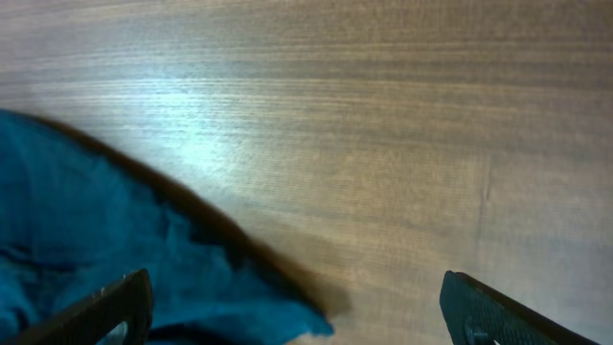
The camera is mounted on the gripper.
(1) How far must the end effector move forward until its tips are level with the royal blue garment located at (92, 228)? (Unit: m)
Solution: 0.140 m
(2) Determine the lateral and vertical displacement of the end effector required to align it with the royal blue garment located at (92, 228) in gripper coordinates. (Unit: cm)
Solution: left 17.6 cm, down 7.8 cm
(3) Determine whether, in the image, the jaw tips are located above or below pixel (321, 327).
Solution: above
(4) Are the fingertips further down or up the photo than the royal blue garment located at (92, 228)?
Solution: down
